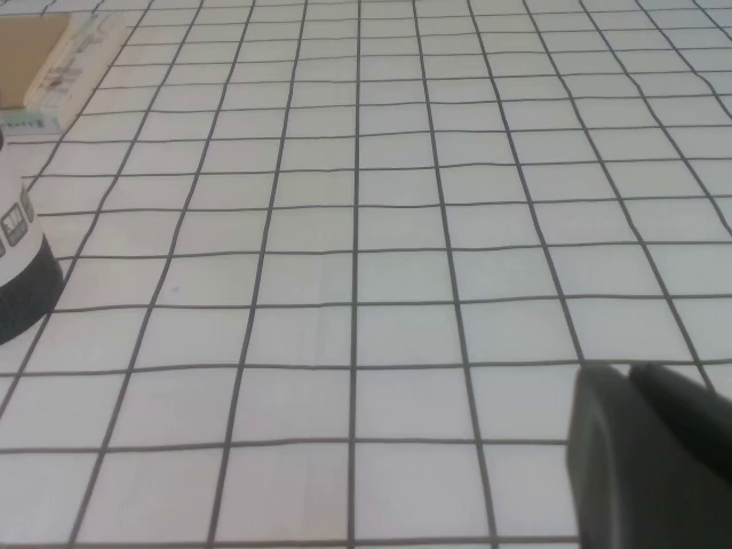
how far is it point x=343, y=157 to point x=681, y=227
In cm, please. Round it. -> 19 centimetres
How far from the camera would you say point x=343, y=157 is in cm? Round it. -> 42 centimetres
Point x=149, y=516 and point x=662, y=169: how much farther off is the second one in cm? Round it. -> 15 centimetres
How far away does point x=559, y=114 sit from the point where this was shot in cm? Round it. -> 45 centimetres
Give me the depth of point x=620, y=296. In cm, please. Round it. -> 32 centimetres
